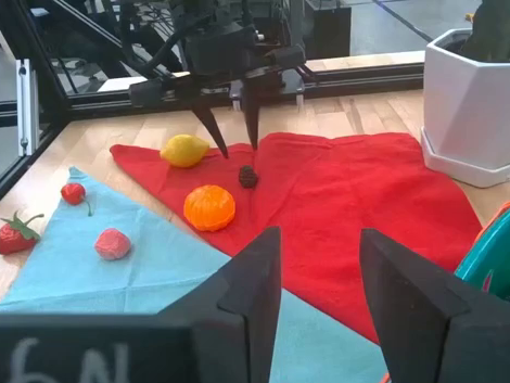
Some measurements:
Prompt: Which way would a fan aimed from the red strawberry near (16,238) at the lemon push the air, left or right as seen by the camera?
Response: Right.

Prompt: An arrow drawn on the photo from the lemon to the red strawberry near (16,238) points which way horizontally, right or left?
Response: Left.

